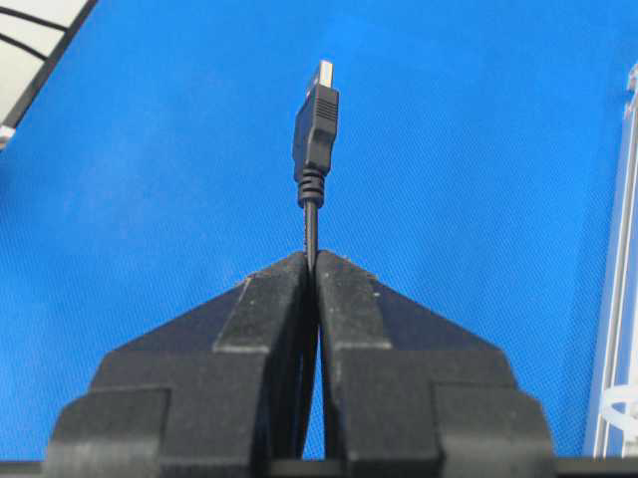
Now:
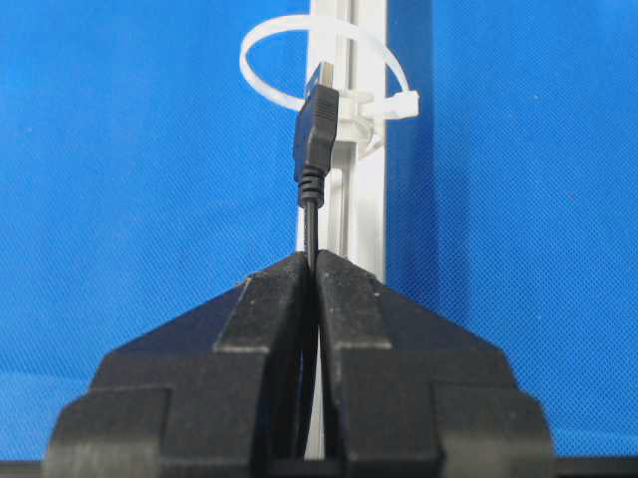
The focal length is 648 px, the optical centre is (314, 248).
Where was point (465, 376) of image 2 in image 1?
on the gripper
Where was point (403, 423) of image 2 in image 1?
on the gripper
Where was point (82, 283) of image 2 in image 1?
out of view
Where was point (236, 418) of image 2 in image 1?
on the gripper
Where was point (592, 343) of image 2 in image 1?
out of view
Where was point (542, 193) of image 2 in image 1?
out of view
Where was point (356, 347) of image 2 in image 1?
on the gripper
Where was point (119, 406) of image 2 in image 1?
on the gripper
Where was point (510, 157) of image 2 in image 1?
out of view
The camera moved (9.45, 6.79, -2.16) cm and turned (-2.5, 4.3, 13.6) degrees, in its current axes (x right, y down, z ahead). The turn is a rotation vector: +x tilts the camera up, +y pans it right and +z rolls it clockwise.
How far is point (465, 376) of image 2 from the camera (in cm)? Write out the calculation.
Match in image 1: it moves with the camera, so can't triangulate
Depth by eye ≈ 7.8 cm
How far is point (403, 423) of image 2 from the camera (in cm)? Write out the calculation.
Match in image 1: it moves with the camera, so can't triangulate
Depth by eye ≈ 7.1 cm
